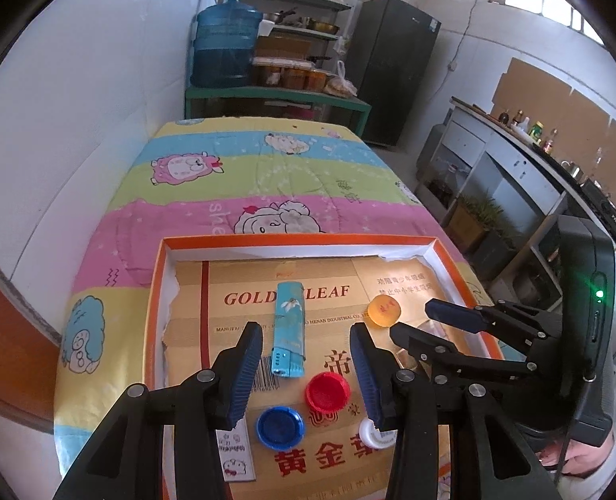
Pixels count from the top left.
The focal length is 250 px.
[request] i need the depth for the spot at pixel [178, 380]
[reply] About 5.3 inches from the camera.
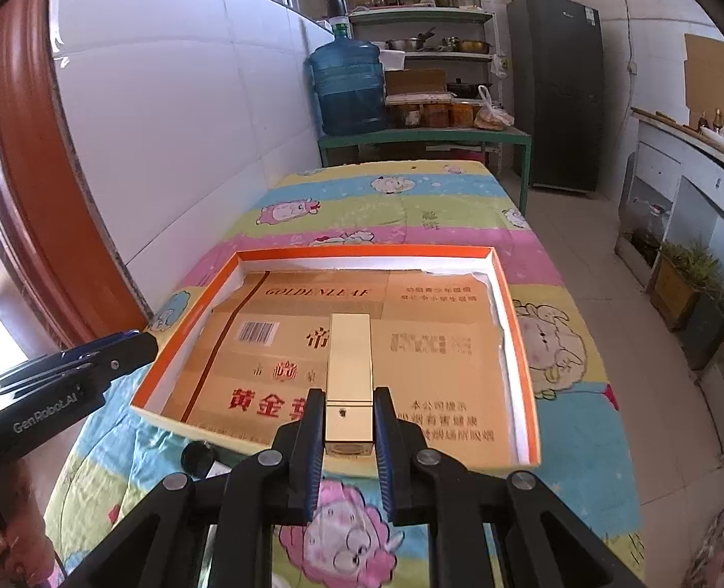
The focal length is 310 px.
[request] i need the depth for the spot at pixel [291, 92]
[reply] About 31.5 inches from the camera.
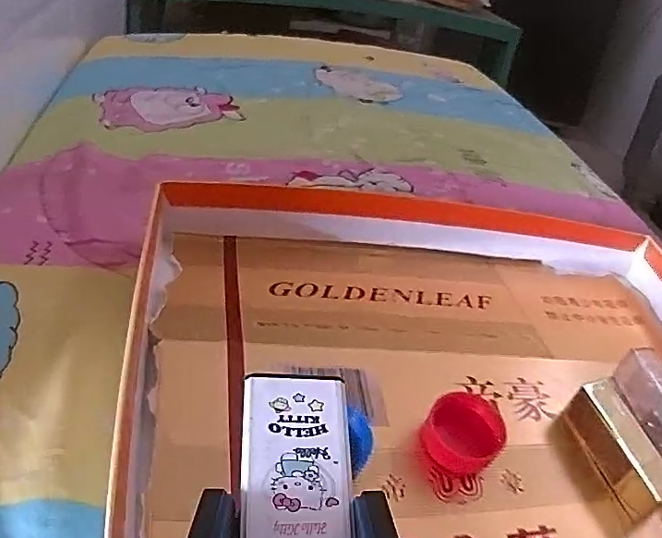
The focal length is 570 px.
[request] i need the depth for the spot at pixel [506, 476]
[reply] About 7.7 inches from the camera.
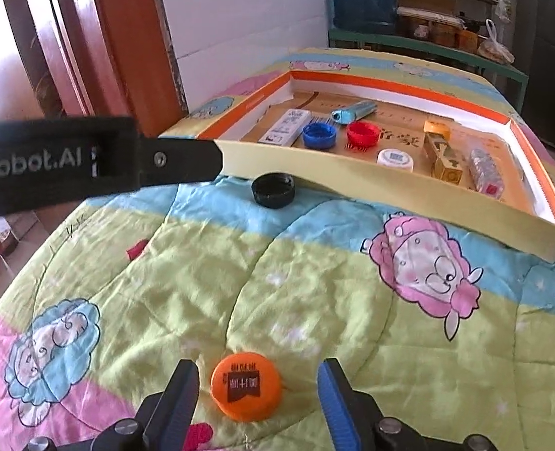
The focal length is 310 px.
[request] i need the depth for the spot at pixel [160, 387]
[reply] About 4.9 inches from the camera.
